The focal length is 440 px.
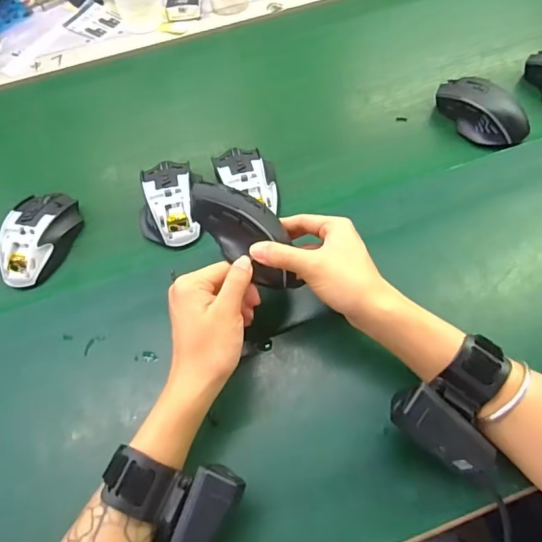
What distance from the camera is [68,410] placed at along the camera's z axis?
399 mm

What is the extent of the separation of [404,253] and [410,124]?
23.1 centimetres

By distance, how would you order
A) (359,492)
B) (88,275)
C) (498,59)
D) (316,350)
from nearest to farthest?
(359,492)
(316,350)
(88,275)
(498,59)

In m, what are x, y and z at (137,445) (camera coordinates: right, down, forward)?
(-0.094, 0.120, 0.314)

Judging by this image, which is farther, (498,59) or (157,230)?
(498,59)

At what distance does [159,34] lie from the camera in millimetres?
674

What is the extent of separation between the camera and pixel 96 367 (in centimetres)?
41.1

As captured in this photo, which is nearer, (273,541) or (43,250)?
(273,541)

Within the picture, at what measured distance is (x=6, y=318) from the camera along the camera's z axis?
439 millimetres

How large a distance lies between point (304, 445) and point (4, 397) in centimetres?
27.0

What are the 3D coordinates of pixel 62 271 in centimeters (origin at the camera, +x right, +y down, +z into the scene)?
(-22.4, 0.1, 46.7)

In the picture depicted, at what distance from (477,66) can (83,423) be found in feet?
2.13

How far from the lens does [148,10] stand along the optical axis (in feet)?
2.19

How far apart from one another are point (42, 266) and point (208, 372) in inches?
9.78

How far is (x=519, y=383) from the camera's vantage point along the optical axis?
0.33 metres

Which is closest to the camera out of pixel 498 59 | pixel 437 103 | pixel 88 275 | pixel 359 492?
pixel 359 492

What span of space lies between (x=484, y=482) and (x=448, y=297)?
0.524 ft

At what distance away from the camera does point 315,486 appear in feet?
1.17

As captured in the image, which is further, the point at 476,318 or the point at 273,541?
the point at 476,318

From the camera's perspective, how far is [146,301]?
1.440 ft

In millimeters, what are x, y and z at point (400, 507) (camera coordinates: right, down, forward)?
(95, 174, 349)

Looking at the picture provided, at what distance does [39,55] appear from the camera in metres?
0.67

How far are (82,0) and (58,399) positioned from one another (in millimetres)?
667
